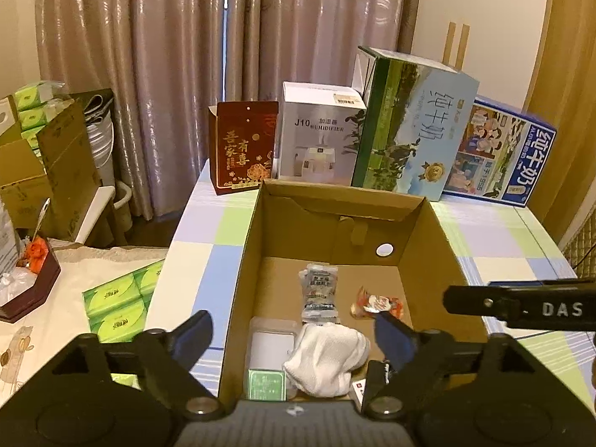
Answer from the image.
[INFO] the red packet at 240,127 - width (centimetres): 11.0
[INFO] direct distance the white cloth at 327,351–the red packet at 240,127 (centimetres): 37.4
[INFO] the cardboard box at 504,150 distance from lens (centimetres): 55.4
[INFO] the white cloth at 327,351-the red packet at 240,127 closer to camera: white cloth
